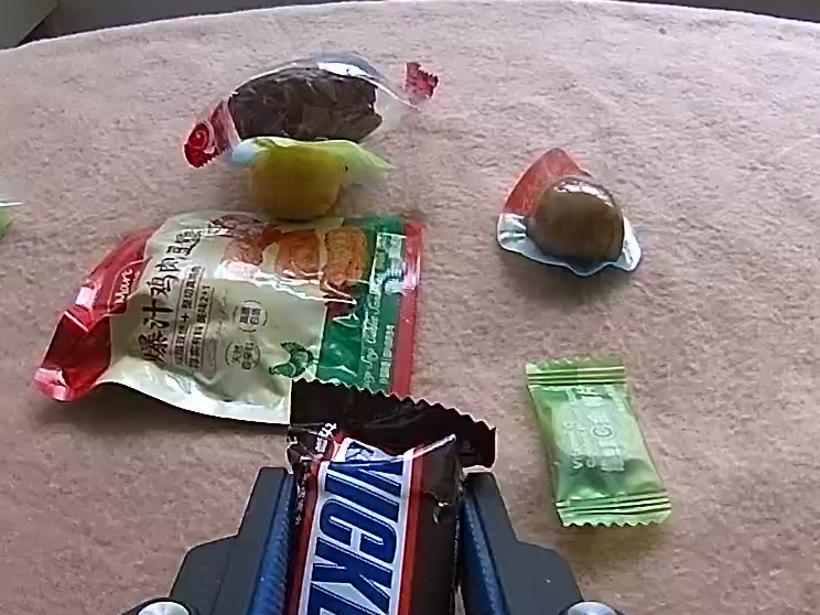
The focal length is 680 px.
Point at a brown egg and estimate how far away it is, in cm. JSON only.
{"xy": [574, 219], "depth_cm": 17.1}
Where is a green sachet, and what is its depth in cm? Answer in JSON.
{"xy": [599, 464], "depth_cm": 13.3}
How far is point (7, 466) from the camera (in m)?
0.155
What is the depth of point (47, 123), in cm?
26.9
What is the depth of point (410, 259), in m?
0.186
